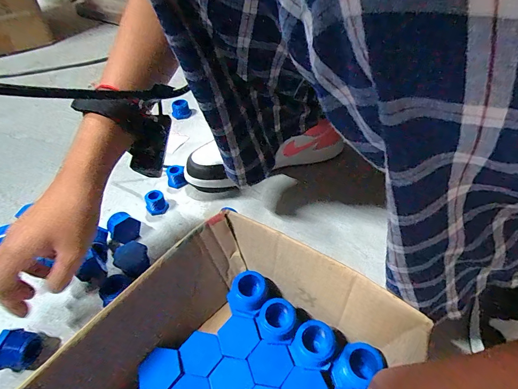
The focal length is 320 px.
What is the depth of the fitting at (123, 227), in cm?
41.6
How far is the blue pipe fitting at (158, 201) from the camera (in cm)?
45.2
